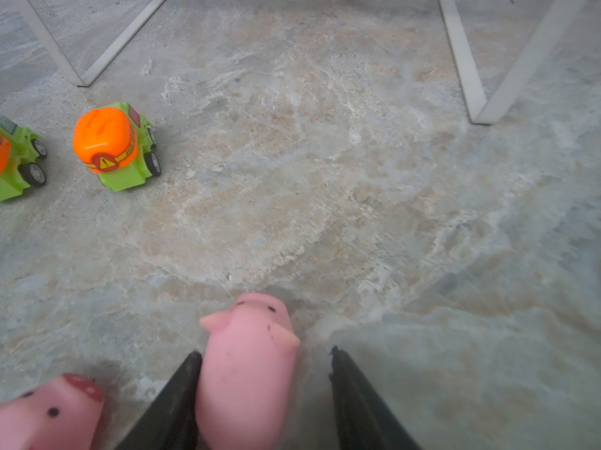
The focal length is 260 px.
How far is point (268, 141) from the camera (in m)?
0.164
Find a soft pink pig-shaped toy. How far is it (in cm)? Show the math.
Pixel: (246, 372)
Edges: (201, 369), (292, 375)
Size in the image = sqrt((292 - 201)^2 + (375 - 369)^2) = 91 px
Real size ≈ 2.9 cm
Distance = focal length * real size / size in the image = 260 * 2.9 / 91 = 8.3 cm
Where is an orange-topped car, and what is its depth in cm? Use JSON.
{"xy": [113, 136], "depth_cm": 12.1}
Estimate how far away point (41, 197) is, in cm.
15.1
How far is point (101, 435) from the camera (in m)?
0.094
